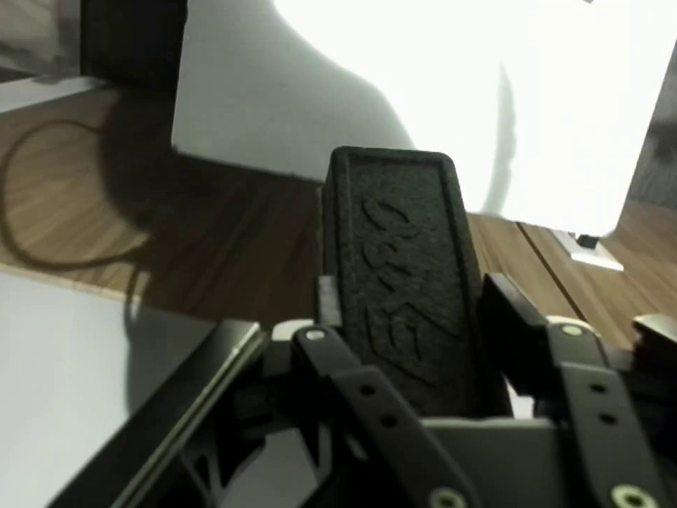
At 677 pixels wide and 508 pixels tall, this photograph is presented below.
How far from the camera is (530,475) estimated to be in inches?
3.35

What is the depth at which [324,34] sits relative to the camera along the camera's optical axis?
1.072 ft

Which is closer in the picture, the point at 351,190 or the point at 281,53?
the point at 351,190

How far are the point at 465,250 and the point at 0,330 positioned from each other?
37.0cm

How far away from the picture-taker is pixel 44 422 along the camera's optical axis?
1.054ft

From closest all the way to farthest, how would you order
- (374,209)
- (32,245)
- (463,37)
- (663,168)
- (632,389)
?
(632,389) < (374,209) < (463,37) < (32,245) < (663,168)

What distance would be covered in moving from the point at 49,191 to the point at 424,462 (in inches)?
25.21

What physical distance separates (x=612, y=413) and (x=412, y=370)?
0.066 metres

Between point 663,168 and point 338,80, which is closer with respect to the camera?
point 338,80

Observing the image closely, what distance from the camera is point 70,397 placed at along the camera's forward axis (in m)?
0.343

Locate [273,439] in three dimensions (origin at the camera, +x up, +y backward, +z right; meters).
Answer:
(-0.125, -0.347, -0.043)

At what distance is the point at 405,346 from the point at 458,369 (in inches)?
0.65

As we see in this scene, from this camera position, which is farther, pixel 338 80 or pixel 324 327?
pixel 338 80

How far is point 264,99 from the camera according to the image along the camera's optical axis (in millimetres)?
342

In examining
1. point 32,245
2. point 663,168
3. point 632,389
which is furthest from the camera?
point 663,168

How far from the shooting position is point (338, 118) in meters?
0.336

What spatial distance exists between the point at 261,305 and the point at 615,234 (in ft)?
2.133

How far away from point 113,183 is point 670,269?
79.0cm

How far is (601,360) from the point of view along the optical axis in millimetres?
115

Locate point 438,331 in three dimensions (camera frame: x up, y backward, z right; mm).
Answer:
(-24, -161, 31)

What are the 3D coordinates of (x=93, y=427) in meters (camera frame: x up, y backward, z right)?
(-0.111, -0.325, -0.156)

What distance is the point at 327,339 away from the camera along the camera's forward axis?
123mm

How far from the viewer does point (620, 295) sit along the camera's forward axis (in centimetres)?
66.0
